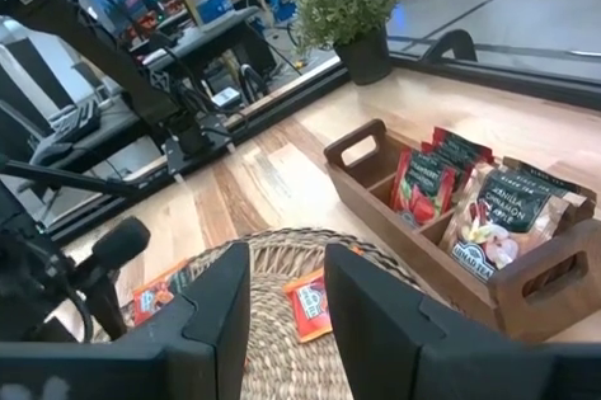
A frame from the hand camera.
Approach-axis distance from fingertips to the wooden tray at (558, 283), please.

~94 millimetres

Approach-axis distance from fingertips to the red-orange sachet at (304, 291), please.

~203 millimetres

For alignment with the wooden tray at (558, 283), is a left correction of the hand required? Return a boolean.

false

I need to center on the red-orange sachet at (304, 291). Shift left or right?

right

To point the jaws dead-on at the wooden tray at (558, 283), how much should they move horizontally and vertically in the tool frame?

157 millimetres right and 72 millimetres down

